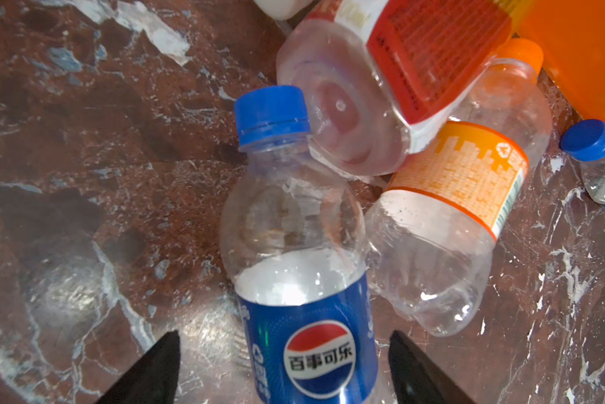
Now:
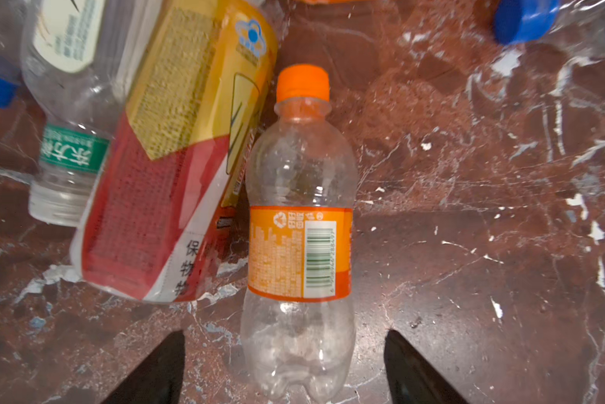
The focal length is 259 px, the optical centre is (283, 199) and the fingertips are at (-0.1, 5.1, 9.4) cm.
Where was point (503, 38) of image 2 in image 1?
[565, 146]
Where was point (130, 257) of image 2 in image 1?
[423, 69]
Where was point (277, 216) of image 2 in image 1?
[502, 145]
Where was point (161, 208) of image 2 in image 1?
[468, 48]
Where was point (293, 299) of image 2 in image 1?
[484, 225]
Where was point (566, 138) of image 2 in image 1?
[554, 234]
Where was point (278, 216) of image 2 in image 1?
[503, 146]
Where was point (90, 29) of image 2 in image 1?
out of view
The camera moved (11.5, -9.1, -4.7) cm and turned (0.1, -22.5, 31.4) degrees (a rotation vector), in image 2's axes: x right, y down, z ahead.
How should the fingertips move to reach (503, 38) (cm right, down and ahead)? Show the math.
Same point in image 1: (565, 146)
Lens distortion: small
With the camera's turn undone = (565, 146) rotated by (-0.1, 22.5, -31.4) degrees = (804, -190)
Shift in x = 804 - 503 = 301 px
Pixels from centre = 804 - 283 = 521 px
Depth = (focal length * move right - pixels from centre * move ahead) / shift = (259 * 11.5 - 521 * (-4.7)) / 301 = (2978.5 - (-2448.7)) / 301 = 5427.2 / 301 = 18.0 cm
Right of the camera ~ 15.3 cm
Down from the camera ~ -10.5 cm
Offset = (right, down, depth) - fingertips = (15.3, -10.5, 18.0) - (-0.1, 5.1, 9.4) = (15.4, -15.6, 8.6) cm
Between the fingers? no
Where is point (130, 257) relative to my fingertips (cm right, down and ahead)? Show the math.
Same point in image 1: (423, 69)
Lens distortion: small
With the camera's turn undone = (423, 69) rotated by (-0.1, 22.5, -31.4) degrees = (459, -68)
Shift in x = 459 - 130 = 329 px
Pixels from centre = 459 - 283 = 176 px
Depth = (focal length * move right - pixels from centre * move ahead) / shift = (259 * 11.5 - 176 * (-4.7)) / 329 = (2978.5 - (-827.2)) / 329 = 3805.7 / 329 = 11.6 cm
Right of the camera ~ -6.9 cm
Down from the camera ~ 2.4 cm
Offset = (right, down, depth) - fingertips = (-6.9, 2.4, 11.6) - (-0.1, 5.1, 9.4) = (-6.8, -2.7, 2.2) cm
Between the fingers? no
